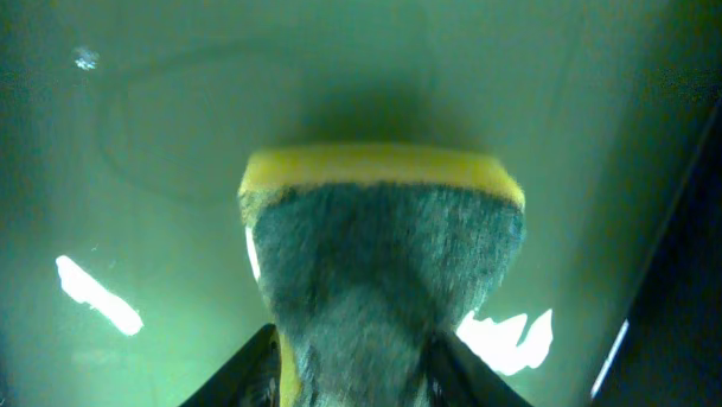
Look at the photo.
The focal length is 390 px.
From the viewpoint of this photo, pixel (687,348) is 9cm away.
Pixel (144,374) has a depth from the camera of 12cm.
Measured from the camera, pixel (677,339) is 9cm away.
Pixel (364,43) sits 8cm from the camera.
